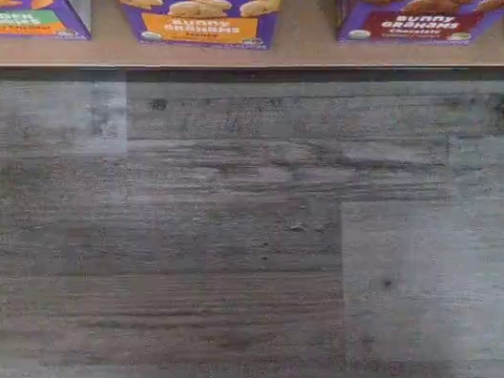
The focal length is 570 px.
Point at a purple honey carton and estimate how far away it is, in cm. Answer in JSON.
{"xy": [224, 20], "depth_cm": 52.4}
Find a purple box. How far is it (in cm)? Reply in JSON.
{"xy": [445, 18], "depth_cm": 53.2}
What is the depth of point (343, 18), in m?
0.569
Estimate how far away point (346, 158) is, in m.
0.671
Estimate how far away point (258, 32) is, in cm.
55.5
